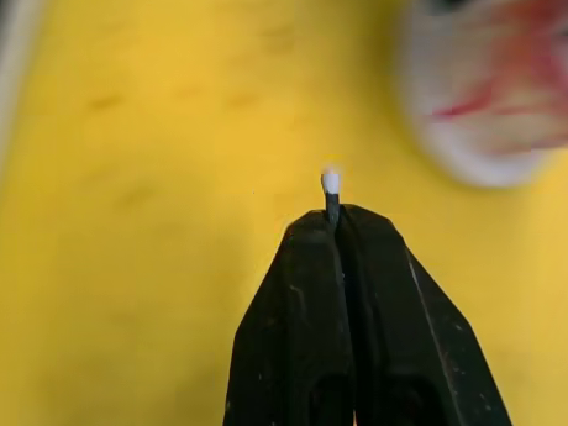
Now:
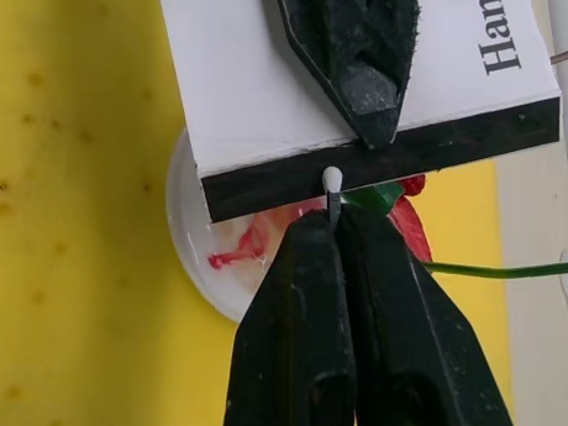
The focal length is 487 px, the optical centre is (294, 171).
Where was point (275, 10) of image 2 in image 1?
out of view
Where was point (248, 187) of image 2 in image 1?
moved
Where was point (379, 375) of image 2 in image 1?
on the gripper
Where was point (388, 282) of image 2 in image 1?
on the gripper
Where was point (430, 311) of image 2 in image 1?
on the gripper
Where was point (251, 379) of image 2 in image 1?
on the gripper
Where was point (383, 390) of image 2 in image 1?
on the gripper
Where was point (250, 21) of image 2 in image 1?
out of view
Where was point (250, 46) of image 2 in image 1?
out of view
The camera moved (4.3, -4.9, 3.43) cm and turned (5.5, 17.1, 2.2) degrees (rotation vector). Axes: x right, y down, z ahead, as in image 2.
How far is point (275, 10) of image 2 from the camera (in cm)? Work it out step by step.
Same point in image 1: out of view, so can't triangulate
Estimated depth ~ 10.7 cm
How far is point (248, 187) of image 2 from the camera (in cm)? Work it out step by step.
Same point in image 1: it moved, so can't triangulate
Estimated depth ~ 10.9 cm
